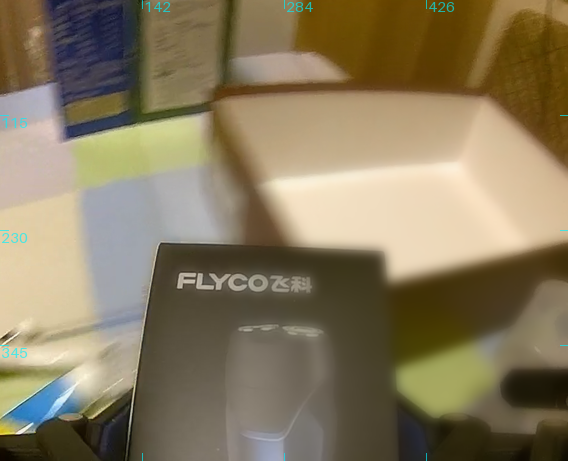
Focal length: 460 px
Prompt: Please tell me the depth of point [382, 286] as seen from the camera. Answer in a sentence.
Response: The estimated depth of point [382, 286] from the camera is 14.5 centimetres.

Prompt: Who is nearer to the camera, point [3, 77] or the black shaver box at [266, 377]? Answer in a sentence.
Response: Checking point [3, 77] against the black shaver box at [266, 377], the one with less depth is the black shaver box at [266, 377].

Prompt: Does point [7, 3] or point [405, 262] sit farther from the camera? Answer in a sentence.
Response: Checking point [7, 3] against point [405, 262], the farther from the camera turns out to be point [7, 3].

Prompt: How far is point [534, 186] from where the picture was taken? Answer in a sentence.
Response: The z-distance from the camera to point [534, 186] is 46.0 centimetres.

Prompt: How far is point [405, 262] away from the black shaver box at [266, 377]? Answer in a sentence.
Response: Measured point to point, point [405, 262] and the black shaver box at [266, 377] are 32.5 centimetres apart.

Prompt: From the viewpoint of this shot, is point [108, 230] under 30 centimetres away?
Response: No

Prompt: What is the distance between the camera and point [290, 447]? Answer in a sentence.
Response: Point [290, 447] lies at roughly 11.2 centimetres from the camera.

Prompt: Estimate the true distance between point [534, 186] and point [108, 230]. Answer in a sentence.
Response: The distance separating point [534, 186] and point [108, 230] is roughly 45.2 centimetres.

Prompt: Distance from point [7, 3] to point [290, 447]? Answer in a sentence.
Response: Point [290, 447] and point [7, 3] sit about 148.3 centimetres from each other.

